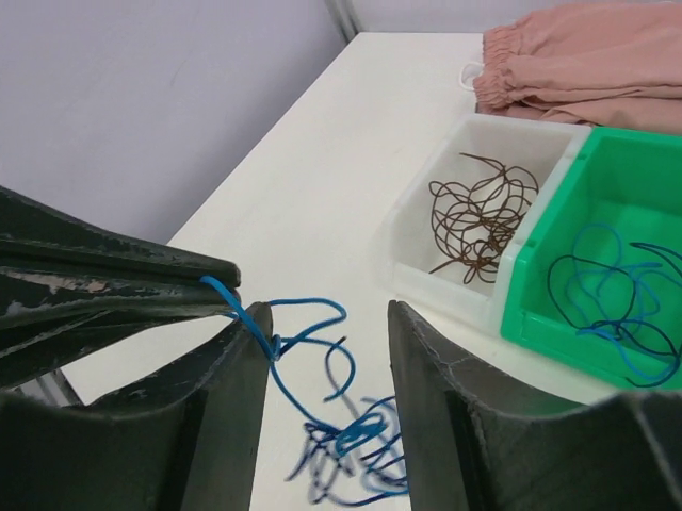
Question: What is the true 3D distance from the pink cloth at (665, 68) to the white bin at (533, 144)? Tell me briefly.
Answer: roughly 12.3 cm

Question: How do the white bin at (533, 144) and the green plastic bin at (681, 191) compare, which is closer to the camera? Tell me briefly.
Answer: The green plastic bin is nearer.

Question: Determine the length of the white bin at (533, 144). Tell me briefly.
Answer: 18.6 cm.

